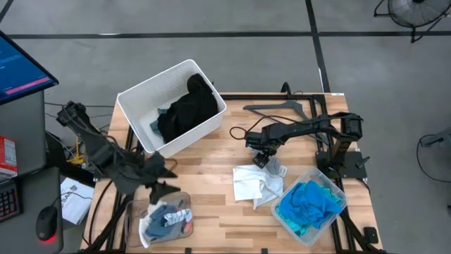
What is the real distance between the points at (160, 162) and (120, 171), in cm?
11.5
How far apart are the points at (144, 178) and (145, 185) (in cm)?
2.7
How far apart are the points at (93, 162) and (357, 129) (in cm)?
75.6
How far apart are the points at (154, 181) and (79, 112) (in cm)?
32.9
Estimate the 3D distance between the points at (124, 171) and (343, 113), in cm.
66.8
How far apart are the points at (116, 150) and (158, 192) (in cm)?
16.6
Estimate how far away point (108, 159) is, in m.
0.616
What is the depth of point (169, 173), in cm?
76.1
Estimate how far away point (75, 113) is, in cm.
67.4
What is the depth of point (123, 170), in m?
0.582
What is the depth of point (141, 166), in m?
0.681
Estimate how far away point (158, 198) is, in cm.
63.2
